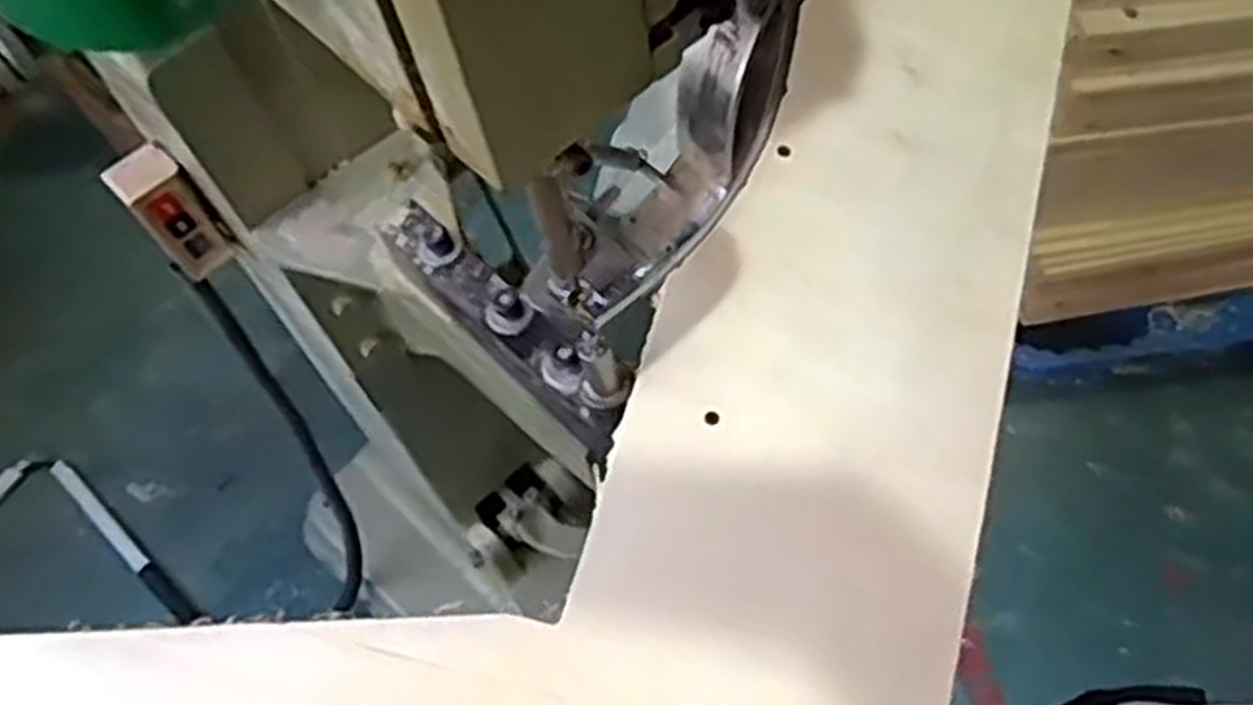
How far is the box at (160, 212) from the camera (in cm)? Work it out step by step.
Edges: (126, 155), (222, 267)
True size ≈ 12.5 cm
Apparent size = √((222 - 126)² + (267 - 155)²) = 148 px
Focal length ≈ 1040 px
Depth = focal length × true size / apparent size = 1040 × 12.5 / 148 = 87.8 cm
